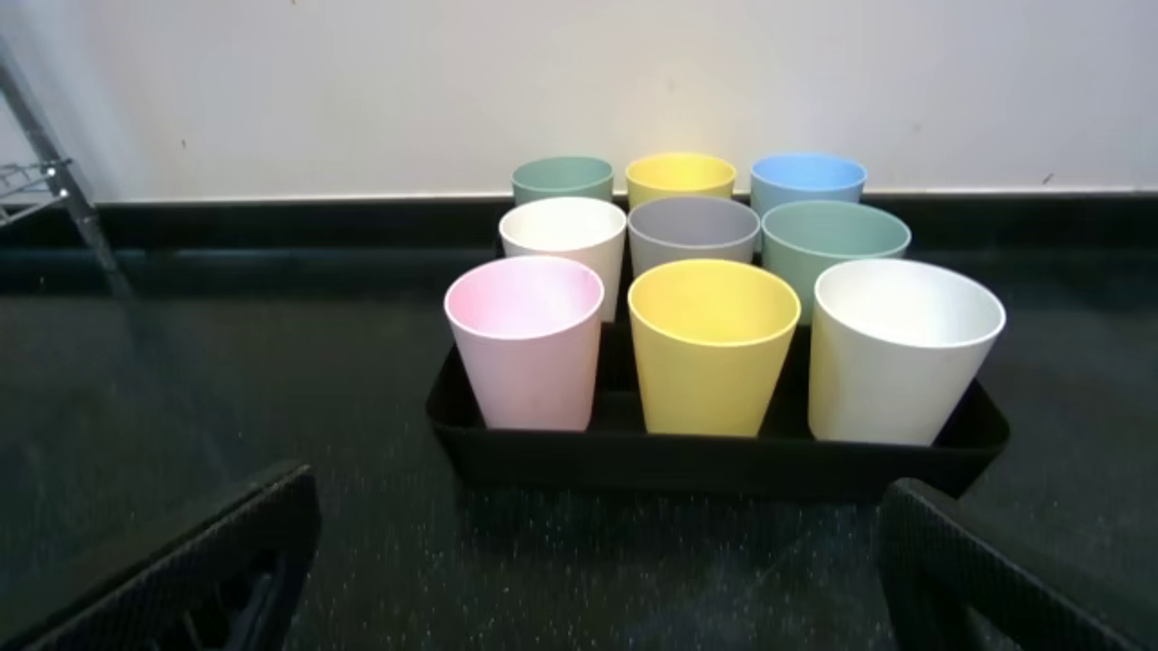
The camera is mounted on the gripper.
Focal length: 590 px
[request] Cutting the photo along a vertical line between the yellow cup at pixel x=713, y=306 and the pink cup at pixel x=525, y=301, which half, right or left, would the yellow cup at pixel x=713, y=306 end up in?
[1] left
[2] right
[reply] [2]
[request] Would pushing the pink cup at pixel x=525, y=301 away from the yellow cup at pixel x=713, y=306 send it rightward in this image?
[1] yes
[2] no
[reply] [2]
